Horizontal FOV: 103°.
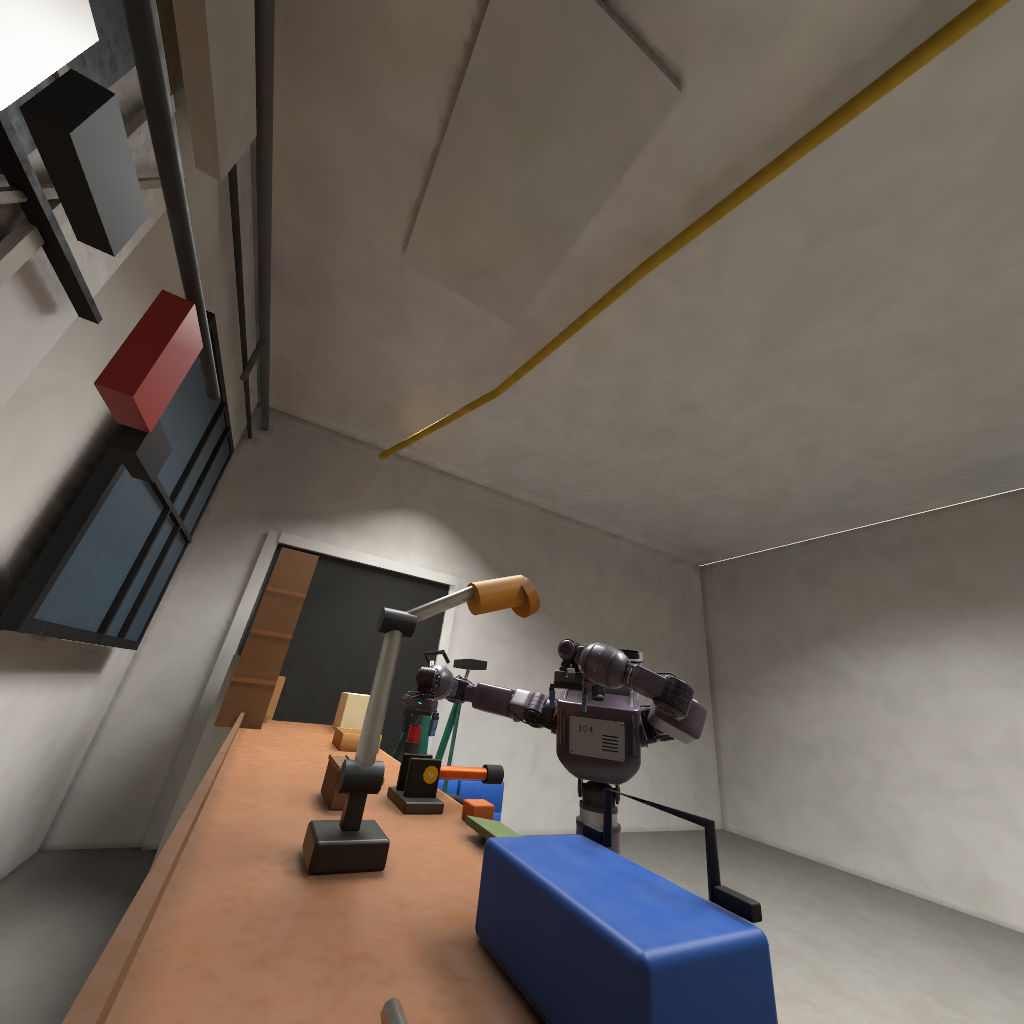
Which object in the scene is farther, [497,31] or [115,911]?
[115,911]

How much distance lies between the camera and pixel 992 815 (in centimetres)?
346.6

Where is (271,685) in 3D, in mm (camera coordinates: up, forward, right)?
(-1070, 2476, -1483)

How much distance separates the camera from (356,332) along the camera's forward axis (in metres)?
3.097

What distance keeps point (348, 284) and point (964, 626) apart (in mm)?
6286

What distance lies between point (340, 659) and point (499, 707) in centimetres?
259.2

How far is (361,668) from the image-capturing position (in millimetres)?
3732

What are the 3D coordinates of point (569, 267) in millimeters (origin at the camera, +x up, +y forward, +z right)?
(1493, 2451, 351)

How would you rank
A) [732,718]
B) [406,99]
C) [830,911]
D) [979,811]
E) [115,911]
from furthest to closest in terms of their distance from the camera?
1. [732,718]
2. [979,811]
3. [830,911]
4. [115,911]
5. [406,99]

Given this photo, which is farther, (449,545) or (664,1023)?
(449,545)

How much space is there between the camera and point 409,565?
4220 millimetres

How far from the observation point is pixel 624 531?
5.860m

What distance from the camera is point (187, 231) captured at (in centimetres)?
53.7

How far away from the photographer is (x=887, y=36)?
1518 mm

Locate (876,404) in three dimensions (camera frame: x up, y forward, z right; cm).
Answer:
(84.3, 314.9, 285.8)

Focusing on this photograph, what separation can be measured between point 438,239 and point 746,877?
563.9cm

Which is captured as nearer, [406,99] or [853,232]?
[406,99]

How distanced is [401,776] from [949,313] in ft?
12.512

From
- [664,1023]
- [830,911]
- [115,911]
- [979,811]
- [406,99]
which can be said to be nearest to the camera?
[664,1023]

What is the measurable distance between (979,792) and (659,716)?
15.520 feet

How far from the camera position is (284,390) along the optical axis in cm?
383.4

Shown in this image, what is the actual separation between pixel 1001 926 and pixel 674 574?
4159mm

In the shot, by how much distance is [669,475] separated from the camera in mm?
4393
